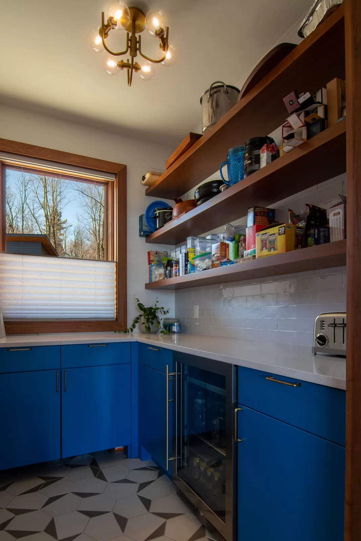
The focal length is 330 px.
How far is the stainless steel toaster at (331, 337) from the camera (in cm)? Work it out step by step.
Edge pixels: (330, 312), (330, 355)
True size ≈ 17.8 cm
Size in pixels = 355 - 312 = 43 px
Distance from the camera = focal length · true size / size in pixels = 330 · 17.8 / 43 = 136.6 cm
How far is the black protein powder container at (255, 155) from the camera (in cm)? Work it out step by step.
Edge pixels: (255, 137), (246, 177)
True size ≈ 22.0 cm
Size in pixels = √((255 - 246)² + (177 - 137)²) = 41 px
Distance from the camera = focal length · true size / size in pixels = 330 · 22.0 / 41 = 177.1 cm
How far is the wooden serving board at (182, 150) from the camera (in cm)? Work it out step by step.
Edge pixels: (165, 168), (201, 134)
True size ≈ 36.1 cm
Size in pixels = √((201 - 165)² + (168 - 134)²) = 50 px
Distance from the camera = focal length · true size / size in pixels = 330 · 36.1 / 50 = 238.3 cm
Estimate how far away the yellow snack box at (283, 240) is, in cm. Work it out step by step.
Edge pixels: (255, 243), (304, 233)
True size ≈ 23.5 cm
Size in pixels = √((304 - 255)² + (243 - 233)²) = 50 px
Distance from the camera = focal length · true size / size in pixels = 330 · 23.5 / 50 = 155.1 cm
